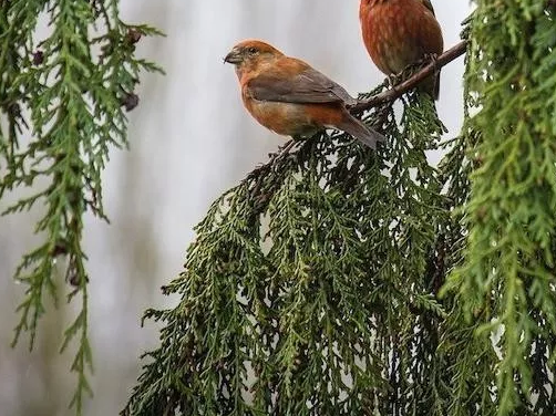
Checking: how far is the orange bird near <292, 94> from my camera right now (cm)? Roughly is fine. Spell it out. One hundred thirty-six centimetres
From the viewpoint of this shot, is the surface at <64, 8> under 49 centimetres away? Write 1 for yes and 0 for no. 0
What's the camera's distance to the surface at <61, 76> (cm)? Roughly is fine. Spell it out. Eighty-three centimetres
Looking at this photo, what's the depth of the surface at <315, 302> (cm)? Roughly is fine. Spell it out. One hundred five centimetres
Looking at this photo, what's the depth of the surface at <377, 271> (cm)? Roughly is fine. Spell it out. One hundred eight centimetres
For the log: distance between the surface at <64, 8> and the orange bird near <292, 94> (cm)? Roughly is fine. Spell it out. Fifty-three centimetres
Work out how far the surface at <377, 271> is from the surface at <315, 302>. [cm] Roughly is fine. Spell it out. Six centimetres
